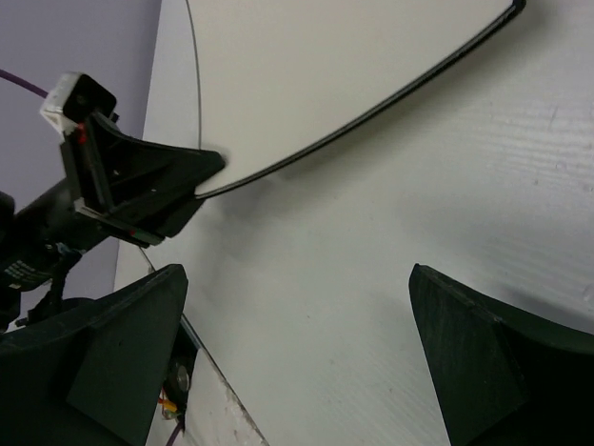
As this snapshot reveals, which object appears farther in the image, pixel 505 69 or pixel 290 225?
pixel 290 225

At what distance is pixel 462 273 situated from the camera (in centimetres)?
18.0

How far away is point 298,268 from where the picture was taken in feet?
0.922

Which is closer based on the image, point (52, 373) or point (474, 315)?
point (52, 373)

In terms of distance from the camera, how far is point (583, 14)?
14.6 cm

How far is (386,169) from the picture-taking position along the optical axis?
21.9cm

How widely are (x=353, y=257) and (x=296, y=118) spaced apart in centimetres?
9.3

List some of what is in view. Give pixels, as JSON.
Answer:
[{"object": "plate", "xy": [318, 70]}]

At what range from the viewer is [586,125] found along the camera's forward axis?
0.143m

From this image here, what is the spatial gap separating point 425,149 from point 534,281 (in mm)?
84

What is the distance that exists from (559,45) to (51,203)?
315mm

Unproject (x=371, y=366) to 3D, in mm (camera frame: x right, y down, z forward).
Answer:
(44, 85, 222)

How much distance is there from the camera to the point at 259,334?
1.047 ft

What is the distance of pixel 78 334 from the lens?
0.079 metres

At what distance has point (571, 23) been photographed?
0.488ft

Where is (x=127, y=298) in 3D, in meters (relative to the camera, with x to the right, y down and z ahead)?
(-0.047, 0.021, 0.104)

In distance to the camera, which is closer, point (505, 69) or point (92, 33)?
point (505, 69)

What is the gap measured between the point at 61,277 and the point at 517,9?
34.6 cm
